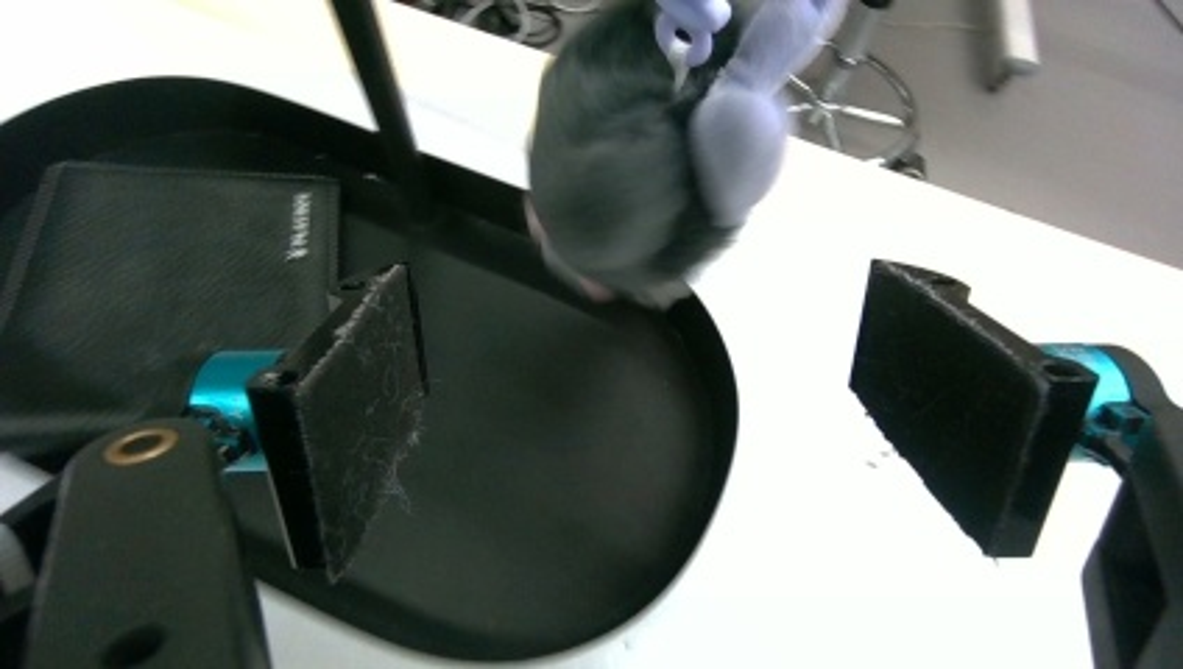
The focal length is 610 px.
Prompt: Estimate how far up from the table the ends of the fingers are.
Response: The tips are 10.7 cm up.

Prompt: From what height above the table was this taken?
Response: It's 20.8 cm up.

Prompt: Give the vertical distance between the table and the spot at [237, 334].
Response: Its height is 2.3 cm.

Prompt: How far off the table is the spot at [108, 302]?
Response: It's 3.2 cm up.

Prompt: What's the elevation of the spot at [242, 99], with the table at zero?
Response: It's 2.6 cm up.

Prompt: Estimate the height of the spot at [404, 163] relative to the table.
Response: It's 3.8 cm up.

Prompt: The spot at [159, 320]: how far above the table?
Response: It's 2.8 cm up.

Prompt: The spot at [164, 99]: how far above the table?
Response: Its height is 2.3 cm.

